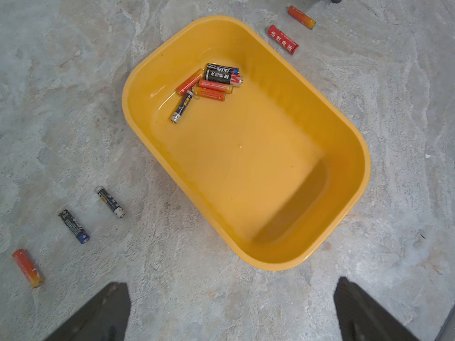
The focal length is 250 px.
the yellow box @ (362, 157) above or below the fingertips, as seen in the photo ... Above.
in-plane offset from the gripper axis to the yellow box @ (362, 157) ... Right by 4.8 inches; down by 1.0 inches.
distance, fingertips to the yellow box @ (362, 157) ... 7.5 inches.
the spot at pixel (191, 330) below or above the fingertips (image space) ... Below.
